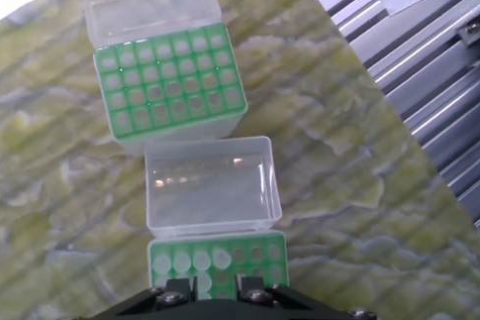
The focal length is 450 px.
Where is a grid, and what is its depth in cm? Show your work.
Position in the image: (167, 74)
Edge pixels: (103, 95), (235, 66)
Size in the image = √((235 - 103)² + (95 - 66)²) = 135 px
True size ≈ 12.1 cm
Depth = focal length · true size / size in the image = 450 · 12.1 / 135 = 40.3 cm
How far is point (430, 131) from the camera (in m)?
0.569
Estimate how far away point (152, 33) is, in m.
0.537
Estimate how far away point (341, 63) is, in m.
0.560
